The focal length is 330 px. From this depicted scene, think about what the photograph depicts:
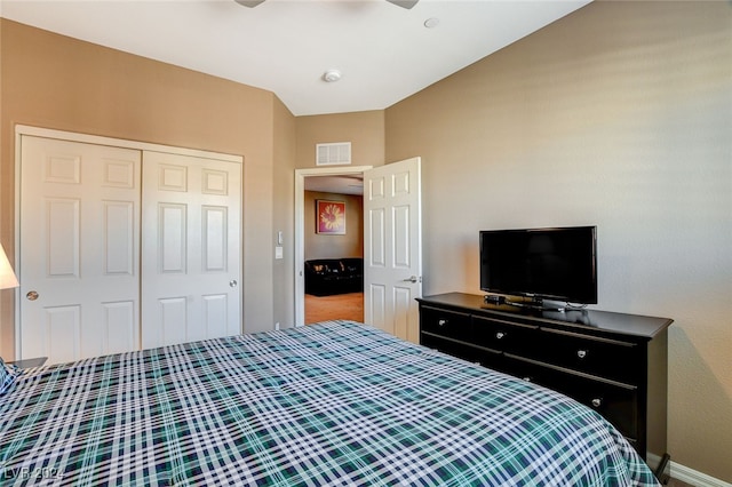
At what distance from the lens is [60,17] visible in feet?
7.29

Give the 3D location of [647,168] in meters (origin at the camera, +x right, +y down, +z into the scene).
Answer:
(1.64, -0.44, 1.90)

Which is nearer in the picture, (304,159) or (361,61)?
(361,61)

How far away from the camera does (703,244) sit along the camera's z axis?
1720 millimetres

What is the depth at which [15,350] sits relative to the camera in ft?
7.36

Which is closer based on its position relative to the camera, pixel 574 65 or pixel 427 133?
pixel 574 65

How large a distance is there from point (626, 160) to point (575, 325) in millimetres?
1072

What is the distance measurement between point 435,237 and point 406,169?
709 mm

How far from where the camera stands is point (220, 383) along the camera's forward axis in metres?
1.23

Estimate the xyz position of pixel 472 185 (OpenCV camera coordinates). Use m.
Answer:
(0.94, -0.51, 2.87)

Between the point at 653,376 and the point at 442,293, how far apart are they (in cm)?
167

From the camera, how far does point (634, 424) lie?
5.14ft

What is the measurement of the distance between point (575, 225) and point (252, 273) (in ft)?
9.12

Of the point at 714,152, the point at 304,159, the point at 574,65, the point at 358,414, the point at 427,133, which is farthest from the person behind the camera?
the point at 304,159

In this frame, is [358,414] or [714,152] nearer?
[358,414]

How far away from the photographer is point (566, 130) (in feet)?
7.39

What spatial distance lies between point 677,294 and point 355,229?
7.55 meters

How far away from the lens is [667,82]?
6.05ft

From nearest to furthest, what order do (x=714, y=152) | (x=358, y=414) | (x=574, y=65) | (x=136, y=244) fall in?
(x=358, y=414) < (x=714, y=152) < (x=574, y=65) < (x=136, y=244)

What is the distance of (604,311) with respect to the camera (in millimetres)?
2045

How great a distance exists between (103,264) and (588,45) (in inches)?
150

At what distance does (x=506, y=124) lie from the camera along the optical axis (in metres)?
2.62

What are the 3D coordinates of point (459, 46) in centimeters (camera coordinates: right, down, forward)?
(73, -155, 258)
